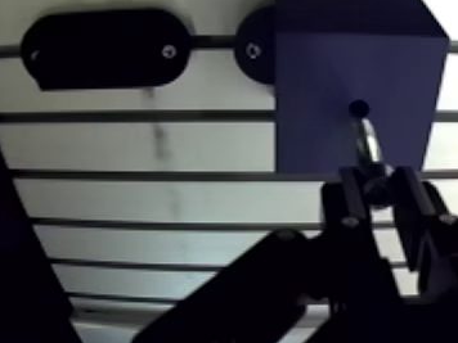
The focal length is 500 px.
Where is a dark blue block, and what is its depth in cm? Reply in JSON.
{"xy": [363, 40], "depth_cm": 20.1}
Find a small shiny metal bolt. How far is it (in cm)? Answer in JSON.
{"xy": [255, 50], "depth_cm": 26.6}
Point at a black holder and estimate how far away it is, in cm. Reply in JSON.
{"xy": [120, 49], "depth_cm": 26.0}
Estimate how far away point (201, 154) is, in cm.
32.1
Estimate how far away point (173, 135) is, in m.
0.31
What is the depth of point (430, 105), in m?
0.22
